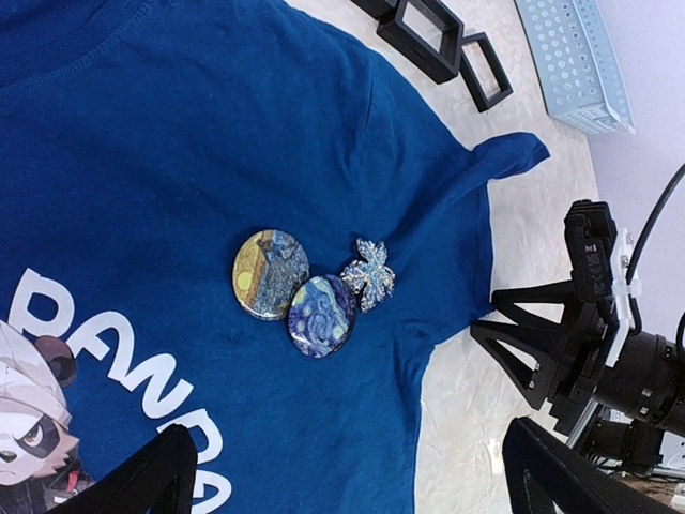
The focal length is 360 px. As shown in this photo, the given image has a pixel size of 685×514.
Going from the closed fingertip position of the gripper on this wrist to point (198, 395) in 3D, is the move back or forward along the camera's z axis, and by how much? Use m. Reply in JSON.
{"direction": "forward", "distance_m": 0.063}

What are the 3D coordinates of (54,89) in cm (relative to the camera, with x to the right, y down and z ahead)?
(-12.7, -7.3, 12.0)

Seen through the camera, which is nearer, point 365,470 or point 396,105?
point 365,470

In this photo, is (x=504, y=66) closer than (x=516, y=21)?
Yes

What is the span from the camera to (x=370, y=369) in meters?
0.212

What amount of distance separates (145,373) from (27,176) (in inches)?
3.92

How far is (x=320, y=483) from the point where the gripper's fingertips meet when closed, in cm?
12.6

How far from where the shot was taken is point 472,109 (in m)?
0.295

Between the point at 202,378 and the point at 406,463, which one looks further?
the point at 406,463

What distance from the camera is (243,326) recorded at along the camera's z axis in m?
0.171

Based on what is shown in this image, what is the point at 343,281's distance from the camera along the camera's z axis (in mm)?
199

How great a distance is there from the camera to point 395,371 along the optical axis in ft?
0.727

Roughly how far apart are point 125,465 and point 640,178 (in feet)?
2.363

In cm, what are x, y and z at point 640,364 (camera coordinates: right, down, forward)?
(18.6, 6.9, 17.4)

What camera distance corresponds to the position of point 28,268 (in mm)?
115

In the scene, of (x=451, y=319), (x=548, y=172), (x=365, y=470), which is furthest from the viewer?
(x=548, y=172)

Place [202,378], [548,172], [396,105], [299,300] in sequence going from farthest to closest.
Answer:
[548,172], [396,105], [299,300], [202,378]

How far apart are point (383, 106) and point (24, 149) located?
197 mm

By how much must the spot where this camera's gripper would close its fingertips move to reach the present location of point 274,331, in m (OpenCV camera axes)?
(-0.033, -0.014, 0.088)

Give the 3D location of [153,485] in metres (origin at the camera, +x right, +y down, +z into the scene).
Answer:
(-0.045, 0.055, 0.070)

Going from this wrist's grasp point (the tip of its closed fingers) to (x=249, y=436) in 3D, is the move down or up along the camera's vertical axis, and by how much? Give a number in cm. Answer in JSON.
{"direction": "down", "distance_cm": 3.8}

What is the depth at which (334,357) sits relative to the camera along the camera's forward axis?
198mm

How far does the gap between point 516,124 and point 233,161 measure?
302mm

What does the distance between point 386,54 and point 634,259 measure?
0.207 m

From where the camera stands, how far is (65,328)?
0.123 meters

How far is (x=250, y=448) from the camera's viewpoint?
0.168m

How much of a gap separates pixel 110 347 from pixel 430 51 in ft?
0.879
